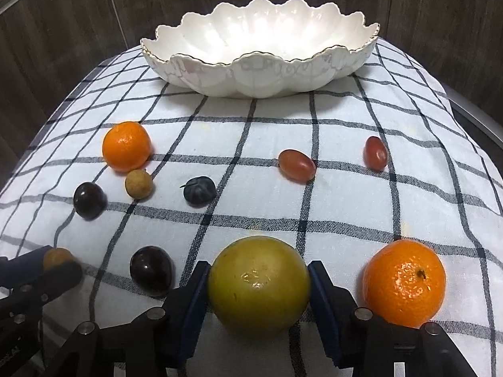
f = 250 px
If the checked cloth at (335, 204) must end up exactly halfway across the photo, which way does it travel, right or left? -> left
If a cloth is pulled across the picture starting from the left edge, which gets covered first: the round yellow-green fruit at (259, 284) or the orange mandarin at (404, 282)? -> the round yellow-green fruit
